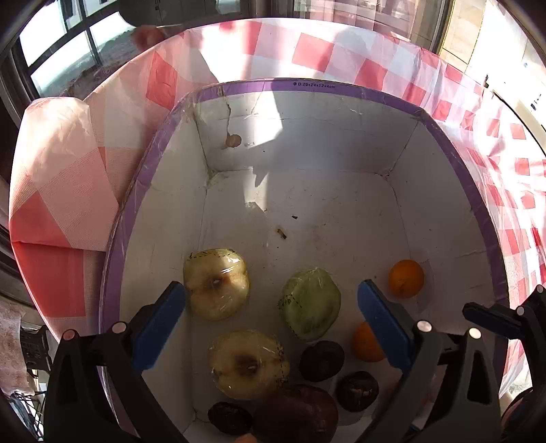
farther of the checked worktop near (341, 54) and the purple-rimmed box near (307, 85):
The checked worktop
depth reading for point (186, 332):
16.3 centimetres
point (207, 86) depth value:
15.5 centimetres
